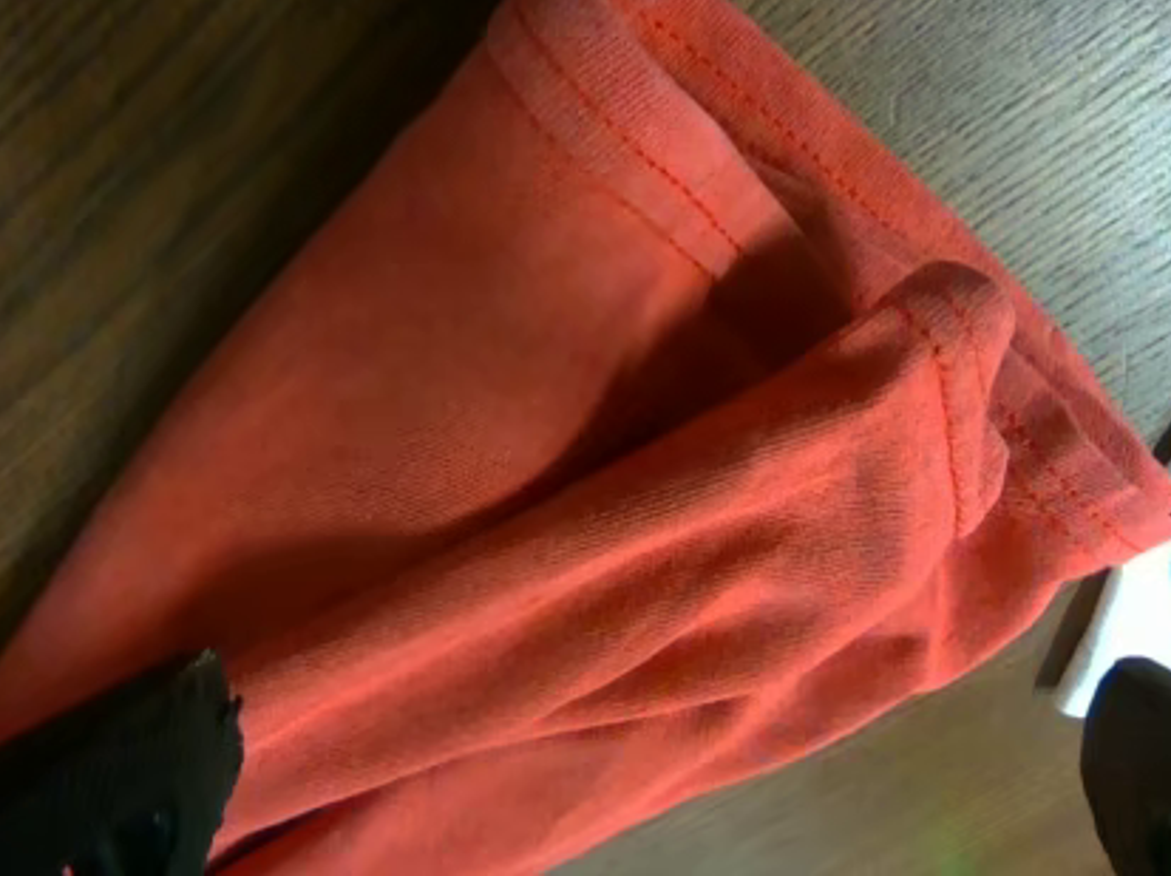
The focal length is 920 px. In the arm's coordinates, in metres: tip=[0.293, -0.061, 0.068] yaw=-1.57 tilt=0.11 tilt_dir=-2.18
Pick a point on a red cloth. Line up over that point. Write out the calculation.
Red cloth: pixel (647, 455)
Where the gripper would land: (629, 410)
Error right in the picture ≈ 0.003 m
Error up in the picture ≈ -0.005 m
Picture right, in the arm's axes = (cos(yaw), sin(yaw)) = (cos(-1.57), sin(-1.57)) = (0.001, -1.000)
Picture up, in the arm's axes = (-sin(yaw), cos(yaw)) = (1.000, 0.001)
Move = error right · picture right + error up · picture up = 0.003 · (0.001, -1.000) + (-0.005) · (1.000, 0.001) = (-0.005, -0.003) m
New position = tip + move = (0.293, -0.061) + (-0.005, -0.003) = (0.288, -0.064) m
Distance to move = √((-0.005)² + (-0.003)²) = 0.006 m
Lined up before moving (within 0.02 m)? 0.006 < 0.02, so yes
